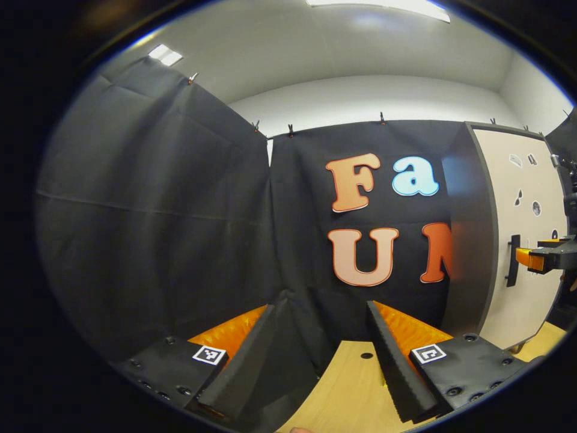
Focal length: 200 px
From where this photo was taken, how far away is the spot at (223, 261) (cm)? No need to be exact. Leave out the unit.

65

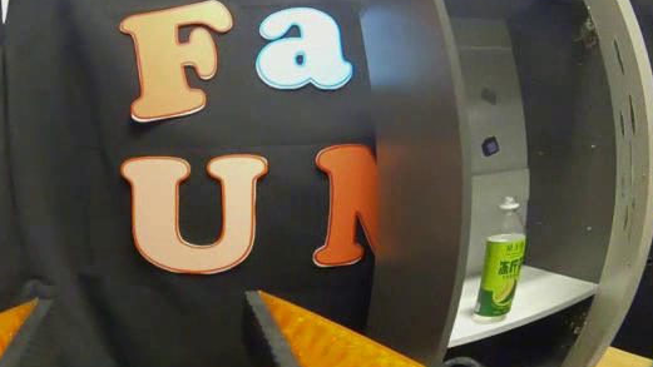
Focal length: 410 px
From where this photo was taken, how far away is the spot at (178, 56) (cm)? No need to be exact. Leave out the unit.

85

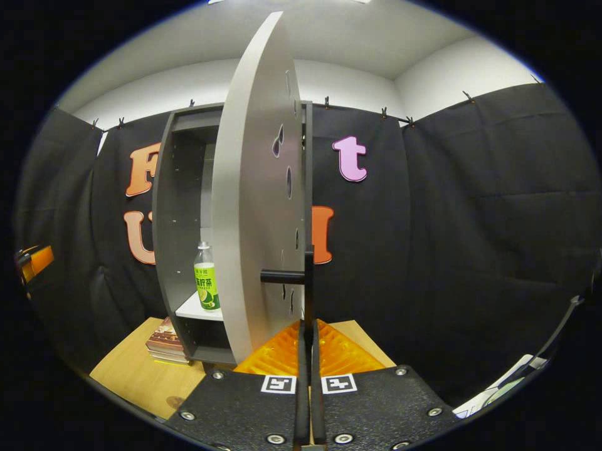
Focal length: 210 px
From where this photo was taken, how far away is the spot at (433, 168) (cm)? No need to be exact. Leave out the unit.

92

